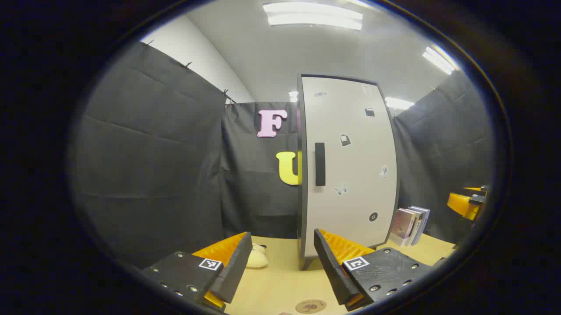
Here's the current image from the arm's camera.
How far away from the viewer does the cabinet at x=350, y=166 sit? 432 mm
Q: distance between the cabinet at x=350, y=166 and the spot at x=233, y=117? 1297 mm
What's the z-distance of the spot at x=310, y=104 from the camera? 478 mm
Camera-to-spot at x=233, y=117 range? 1358 mm
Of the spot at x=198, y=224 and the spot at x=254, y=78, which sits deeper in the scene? The spot at x=254, y=78
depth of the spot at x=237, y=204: 1129 mm
